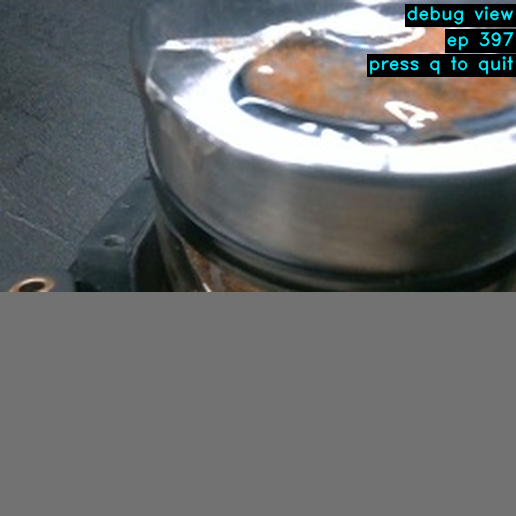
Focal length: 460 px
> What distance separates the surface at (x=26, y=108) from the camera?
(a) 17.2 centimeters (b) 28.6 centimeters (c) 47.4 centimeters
(b) 28.6 centimeters
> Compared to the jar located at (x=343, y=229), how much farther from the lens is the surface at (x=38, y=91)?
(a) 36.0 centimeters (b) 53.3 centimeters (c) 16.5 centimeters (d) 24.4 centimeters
(d) 24.4 centimeters
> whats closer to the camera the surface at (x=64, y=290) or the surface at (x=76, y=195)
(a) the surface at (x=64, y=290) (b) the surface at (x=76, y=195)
(a) the surface at (x=64, y=290)
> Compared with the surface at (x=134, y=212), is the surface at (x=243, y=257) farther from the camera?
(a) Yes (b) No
(b) No
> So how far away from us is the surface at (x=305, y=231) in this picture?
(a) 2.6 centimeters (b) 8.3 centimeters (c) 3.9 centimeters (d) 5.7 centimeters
(d) 5.7 centimeters
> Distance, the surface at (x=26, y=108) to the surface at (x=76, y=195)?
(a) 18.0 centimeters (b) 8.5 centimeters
(b) 8.5 centimeters
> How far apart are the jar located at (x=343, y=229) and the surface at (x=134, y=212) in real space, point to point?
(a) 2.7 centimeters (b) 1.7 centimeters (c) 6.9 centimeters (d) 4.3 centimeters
(d) 4.3 centimeters
